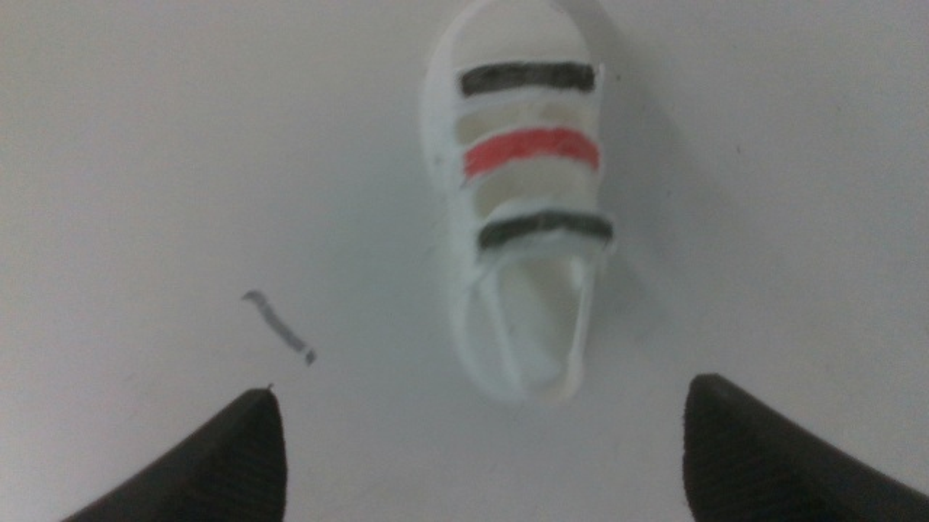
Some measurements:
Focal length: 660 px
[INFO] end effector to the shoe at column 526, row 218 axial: 3.2in.
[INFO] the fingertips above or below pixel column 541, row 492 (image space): Above.
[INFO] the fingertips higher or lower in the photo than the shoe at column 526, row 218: Lower.
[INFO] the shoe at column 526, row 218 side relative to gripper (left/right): Right.
